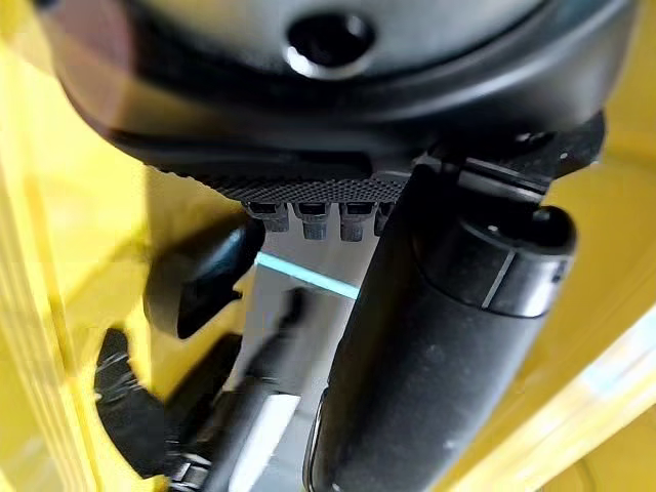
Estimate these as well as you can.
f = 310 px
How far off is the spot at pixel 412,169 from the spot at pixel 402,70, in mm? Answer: About 22 mm.
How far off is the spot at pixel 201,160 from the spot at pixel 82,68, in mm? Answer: About 23 mm.
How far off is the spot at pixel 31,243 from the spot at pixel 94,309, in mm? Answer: About 106 mm.
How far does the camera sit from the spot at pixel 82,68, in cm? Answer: About 5.0 cm.
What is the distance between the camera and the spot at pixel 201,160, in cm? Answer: About 6.6 cm.
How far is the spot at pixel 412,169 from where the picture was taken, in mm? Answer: About 65 mm.
